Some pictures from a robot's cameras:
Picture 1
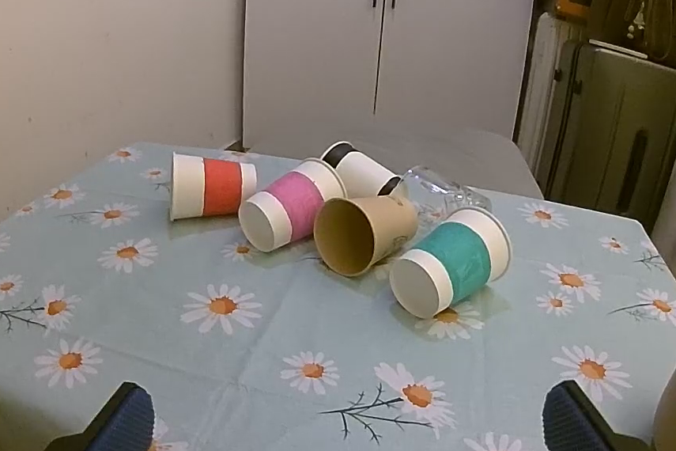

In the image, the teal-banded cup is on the right.
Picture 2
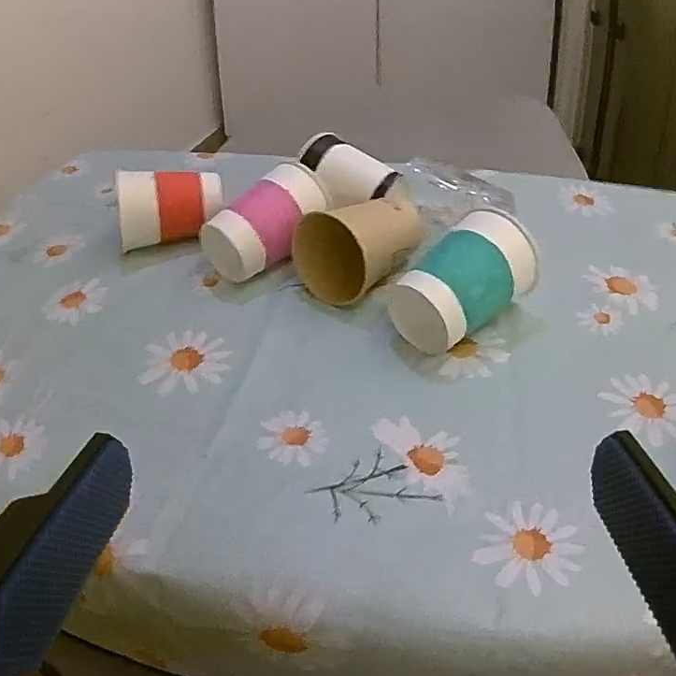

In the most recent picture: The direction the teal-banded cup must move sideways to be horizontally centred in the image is left.
